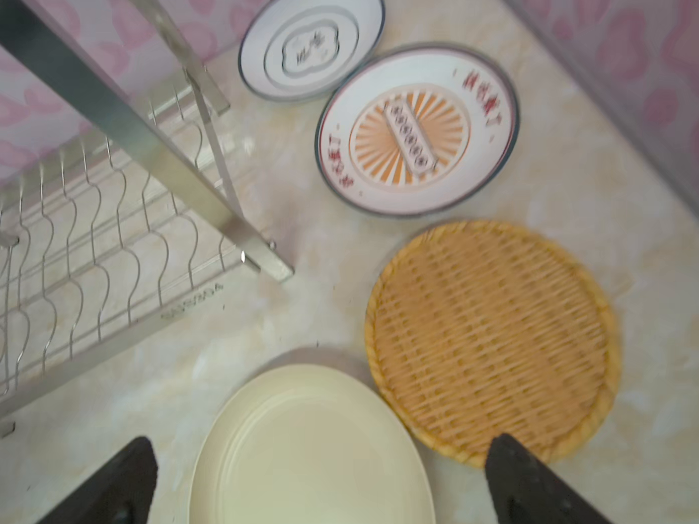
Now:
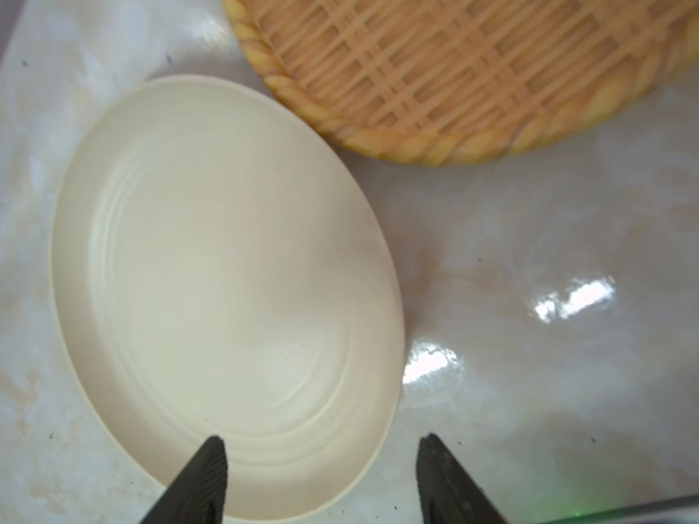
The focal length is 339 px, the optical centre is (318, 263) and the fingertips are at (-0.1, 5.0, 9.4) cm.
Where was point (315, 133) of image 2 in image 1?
[400, 423]
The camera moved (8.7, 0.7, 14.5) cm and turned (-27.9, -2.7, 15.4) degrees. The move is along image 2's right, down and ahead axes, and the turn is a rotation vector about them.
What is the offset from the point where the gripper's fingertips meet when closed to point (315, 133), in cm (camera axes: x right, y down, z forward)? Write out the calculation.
Match in image 1: (400, 423)
Lens distortion: small
Without the rotation = (400, 423) rotated by (27.9, 2.7, -15.4) degrees = (425, 223)
Disparity in x = 425 - 315 = 110 px
Pixels from centre = 425 - 318 = 107 px
Depth = (focal length * move right - pixels from centre * move ahead) / disparity = (339 * 8.7 - 107 * 14.5) / 110 = (2949.3 - 1551.5) / 110 = 1397.8 / 110 = 12.7 cm
Right of the camera ~ -0.1 cm
Down from the camera ~ -4.6 cm
From the fingertips = (right, down, depth) - fingertips = (-0.1, -4.6, 12.7) - (-0.1, 5.0, 9.4) = (0.0, -9.6, 3.3) cm
Would closing now pinch that exact spot? no
